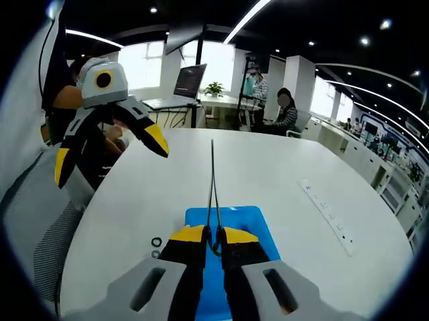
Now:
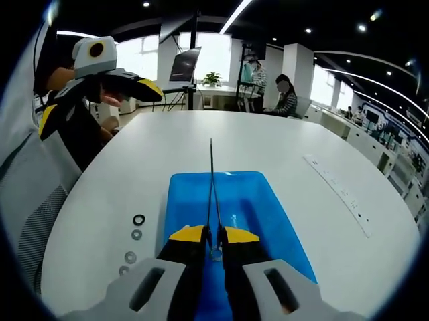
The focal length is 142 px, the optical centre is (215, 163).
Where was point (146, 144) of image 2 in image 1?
[154, 166]
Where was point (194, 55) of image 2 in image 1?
[200, 72]
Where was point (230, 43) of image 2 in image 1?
[234, 53]
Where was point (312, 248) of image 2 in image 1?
[296, 265]
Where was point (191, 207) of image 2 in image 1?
hidden
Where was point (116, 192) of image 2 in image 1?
[133, 216]
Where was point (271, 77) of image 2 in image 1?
[272, 89]
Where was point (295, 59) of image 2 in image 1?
[297, 71]
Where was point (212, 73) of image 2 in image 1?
[215, 84]
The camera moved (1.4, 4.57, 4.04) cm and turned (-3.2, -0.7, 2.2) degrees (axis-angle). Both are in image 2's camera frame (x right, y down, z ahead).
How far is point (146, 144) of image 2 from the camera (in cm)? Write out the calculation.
In image 1: (154, 166)
Lens distortion: too large to triangulate
Depth by eye ≈ 34.5 cm
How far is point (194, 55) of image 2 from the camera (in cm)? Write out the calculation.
In image 1: (200, 72)
Lens distortion: too large to triangulate
Depth by eye ≈ 62.2 cm
